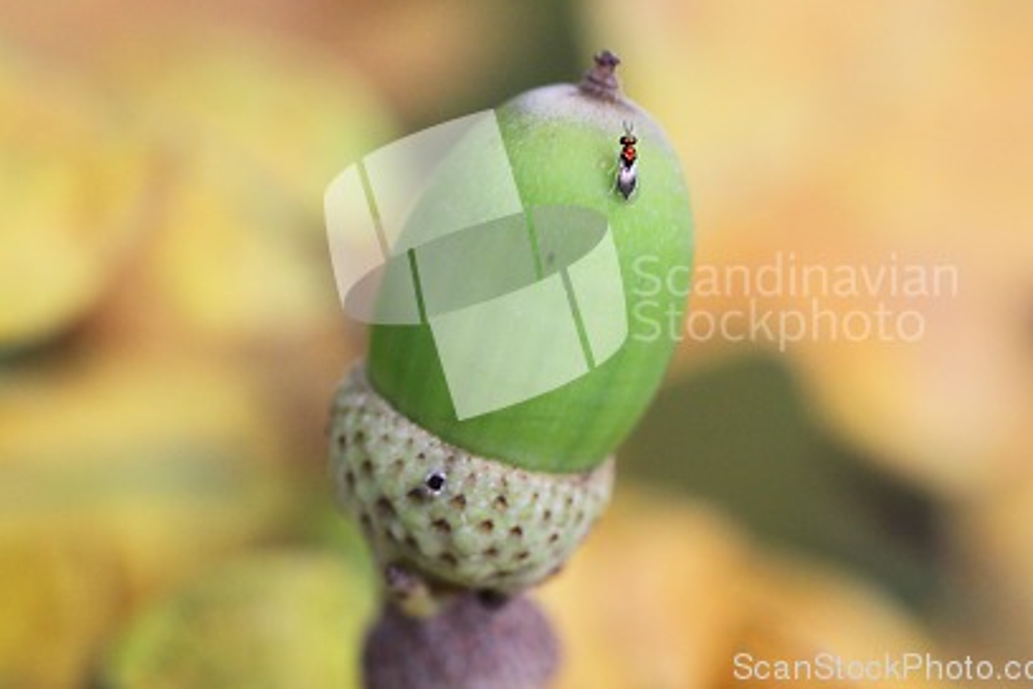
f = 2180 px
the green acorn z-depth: 11.2 centimetres.
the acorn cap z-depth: 11.1 centimetres.
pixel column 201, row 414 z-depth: 16.5 centimetres.
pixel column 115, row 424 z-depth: 16.2 centimetres.
